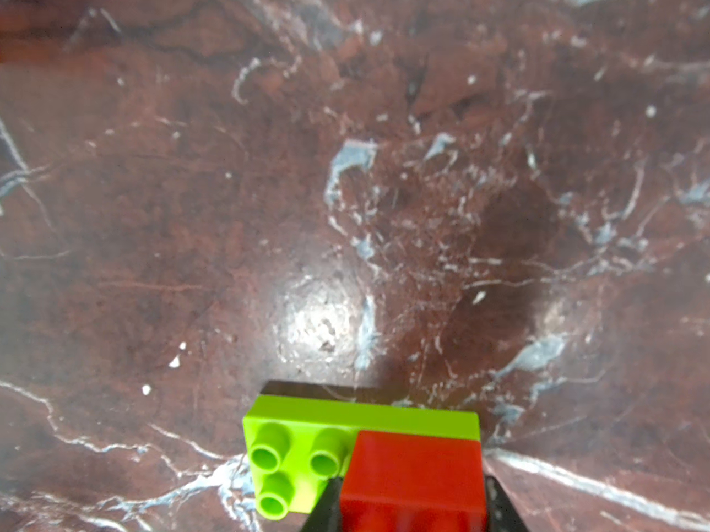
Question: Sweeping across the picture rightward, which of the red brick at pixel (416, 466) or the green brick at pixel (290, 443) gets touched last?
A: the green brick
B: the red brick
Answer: B

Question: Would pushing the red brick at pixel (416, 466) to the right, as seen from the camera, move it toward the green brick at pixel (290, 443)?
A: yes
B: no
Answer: B

